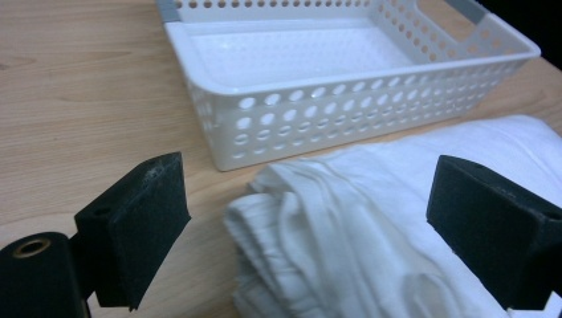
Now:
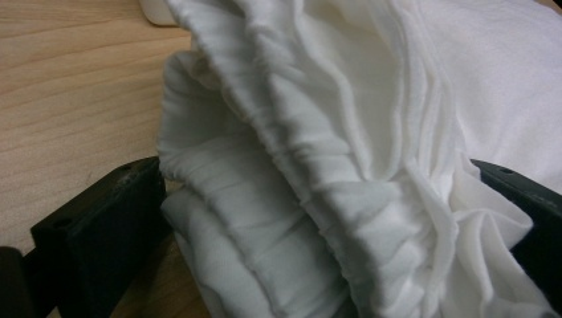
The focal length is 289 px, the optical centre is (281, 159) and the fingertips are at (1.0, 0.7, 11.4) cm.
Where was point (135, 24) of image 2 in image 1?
[210, 172]
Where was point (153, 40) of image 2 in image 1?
[220, 182]
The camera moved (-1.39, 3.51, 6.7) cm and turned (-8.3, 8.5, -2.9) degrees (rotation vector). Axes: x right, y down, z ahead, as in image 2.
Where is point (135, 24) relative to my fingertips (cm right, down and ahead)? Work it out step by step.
Same point in image 1: (210, 172)
Lens distortion: small
Corrected for the turn = (210, 172) rotated by (8.3, -8.5, 2.9) degrees = (162, 125)
Disparity in y = 125 - 24 = 101 px
Pixels from centre = 125 - 159 = -34 px
Depth = (focal length · move down - pixels from centre · move ahead) / disparity = (289 · 3.51 - (-34) · 6.7) / 101 = (1014.39 - (-227.8)) / 101 = 1242.19 / 101 = 12.3 cm
Right of the camera = (x - centre x) · depth / focal length = (135 - 281) · 12.3 / 289 = -6.2 cm
Down from the camera = (y - centre y) · depth / focal length = (24 - 159) · 12.3 / 289 = -5.7 cm
Offset = (right, down, depth) - fingertips = (-6.2, -5.7, 12.3) - (1.0, 0.7, 11.4) = (-7.2, -6.4, 0.9) cm
Between the fingers? no
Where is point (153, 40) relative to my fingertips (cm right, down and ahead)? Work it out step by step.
Same point in image 1: (220, 182)
Lens distortion: small
Corrected for the turn = (220, 182) rotated by (8.3, -8.5, 2.9) degrees = (173, 136)
Disparity in y = 136 - 40 = 96 px
Pixels from centre = 136 - 159 = -23 px
Depth = (focal length · move down - pixels from centre · move ahead) / disparity = (289 · 3.51 - (-23) · 6.7) / 96 = (1014.39 - (-154.1)) / 96 = 1168.49 / 96 = 12.2 cm
Right of the camera = (x - centre x) · depth / focal length = (153 - 281) · 12.2 / 289 = -5.4 cm
Down from the camera = (y - centre y) · depth / focal length = (40 - 159) · 12.2 / 289 = -5.0 cm
Offset = (right, down, depth) - fingertips = (-5.4, -5.0, 12.2) - (1.0, 0.7, 11.4) = (-6.4, -5.7, 0.8) cm
Between the fingers? no
